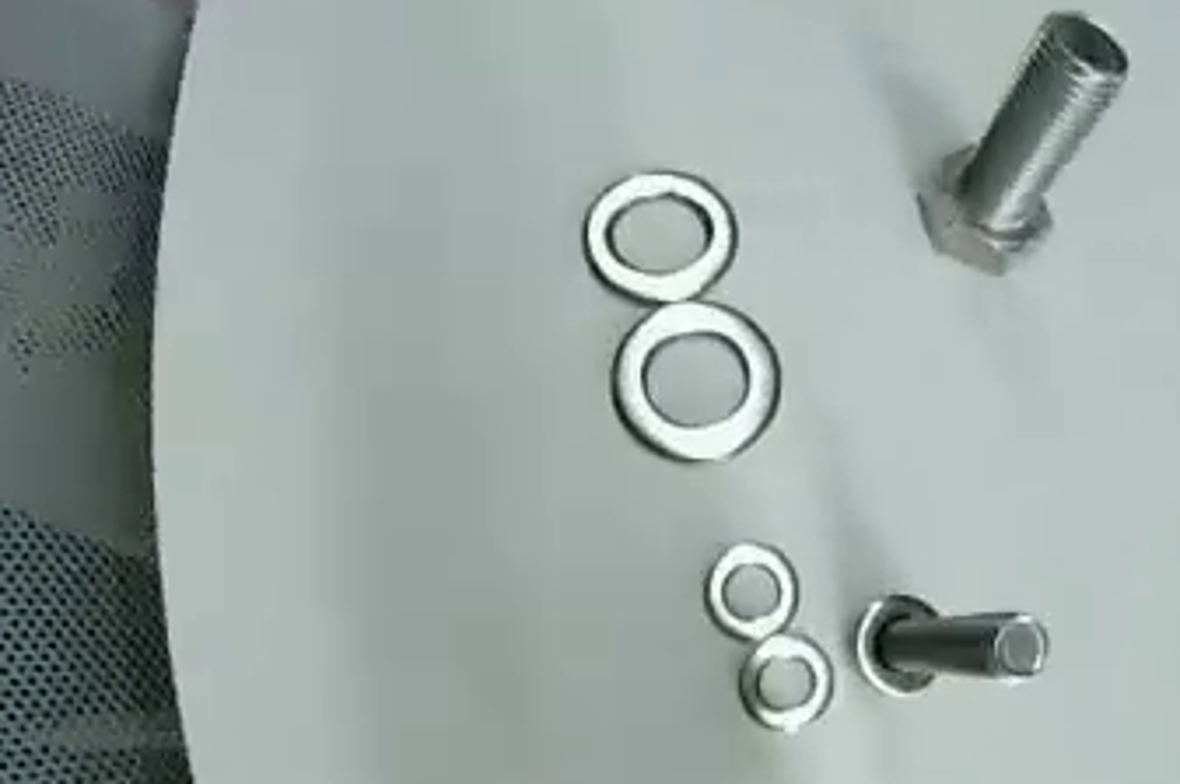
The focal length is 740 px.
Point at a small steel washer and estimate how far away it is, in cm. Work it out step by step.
Pixel: (751, 554)
Opposite edges: (751, 544), (751, 642)
Apparent size = 642 - 544 = 98 px
True size ≈ 2.0 cm
Depth = focal length · true size / apparent size = 740 · 2.0 / 98 = 15.1 cm
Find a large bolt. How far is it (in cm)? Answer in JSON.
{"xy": [985, 204], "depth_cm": 14.1}
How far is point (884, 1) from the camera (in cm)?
17.6
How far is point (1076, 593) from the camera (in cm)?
14.1
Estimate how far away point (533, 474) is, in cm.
15.5
